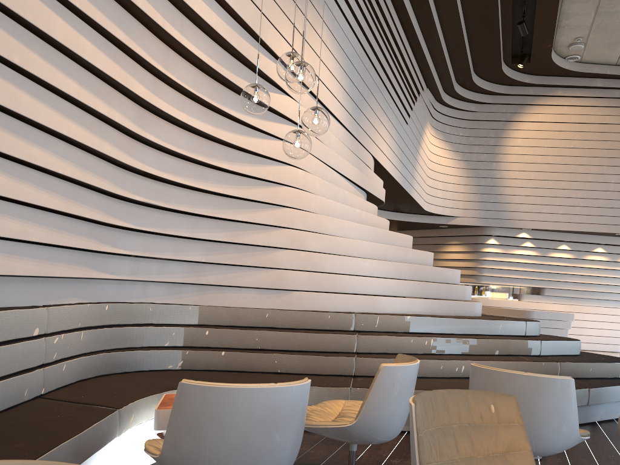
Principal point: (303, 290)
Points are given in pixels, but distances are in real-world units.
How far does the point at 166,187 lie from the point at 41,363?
1.47 m

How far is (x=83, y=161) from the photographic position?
2.95 m

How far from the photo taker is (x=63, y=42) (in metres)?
2.45

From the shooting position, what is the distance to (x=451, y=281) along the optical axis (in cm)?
613

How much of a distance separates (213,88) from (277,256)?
150cm

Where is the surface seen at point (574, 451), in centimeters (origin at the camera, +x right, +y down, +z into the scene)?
(209, 125, 412)

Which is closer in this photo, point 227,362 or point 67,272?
point 67,272

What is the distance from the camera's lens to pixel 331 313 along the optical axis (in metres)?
4.84

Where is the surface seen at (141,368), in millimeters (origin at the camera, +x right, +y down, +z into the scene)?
(-1249, 603, 4121)

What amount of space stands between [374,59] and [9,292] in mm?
5448

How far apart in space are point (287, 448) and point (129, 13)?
94.9 inches

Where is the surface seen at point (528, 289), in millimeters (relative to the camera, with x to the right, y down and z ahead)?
(5536, -13, 13131)

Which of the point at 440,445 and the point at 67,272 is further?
the point at 67,272

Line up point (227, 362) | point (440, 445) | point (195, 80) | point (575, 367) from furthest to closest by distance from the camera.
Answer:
point (575, 367) → point (227, 362) → point (195, 80) → point (440, 445)

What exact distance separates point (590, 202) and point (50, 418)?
11879mm

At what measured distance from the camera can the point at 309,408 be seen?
3.31 metres

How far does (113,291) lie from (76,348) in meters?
0.57

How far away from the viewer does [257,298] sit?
4615 millimetres

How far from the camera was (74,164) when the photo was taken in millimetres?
2874

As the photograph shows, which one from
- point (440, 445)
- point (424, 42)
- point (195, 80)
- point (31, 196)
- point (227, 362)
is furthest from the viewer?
point (424, 42)

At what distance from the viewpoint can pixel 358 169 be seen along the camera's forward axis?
640 cm

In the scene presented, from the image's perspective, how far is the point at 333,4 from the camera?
518cm
